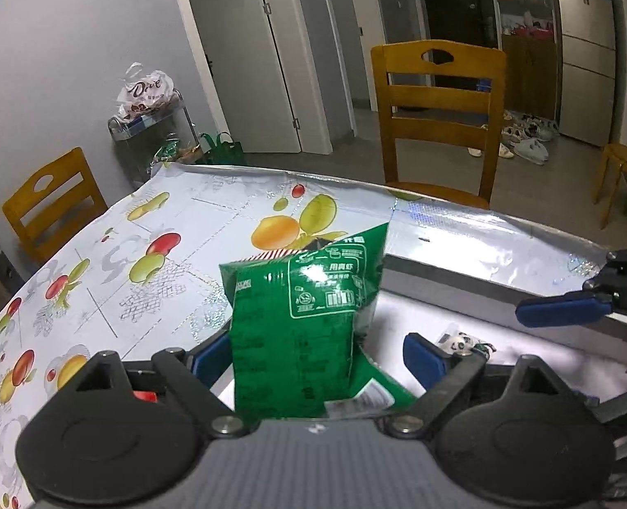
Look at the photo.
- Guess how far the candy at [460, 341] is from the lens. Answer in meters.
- about 0.179 meters
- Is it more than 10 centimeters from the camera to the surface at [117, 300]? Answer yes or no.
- yes
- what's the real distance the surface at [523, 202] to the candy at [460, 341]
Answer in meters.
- about 1.749 meters
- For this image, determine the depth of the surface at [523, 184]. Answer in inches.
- about 62.7 inches
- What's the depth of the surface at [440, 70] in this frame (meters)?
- about 0.739 meters
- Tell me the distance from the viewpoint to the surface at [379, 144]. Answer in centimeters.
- about 237.9 centimeters
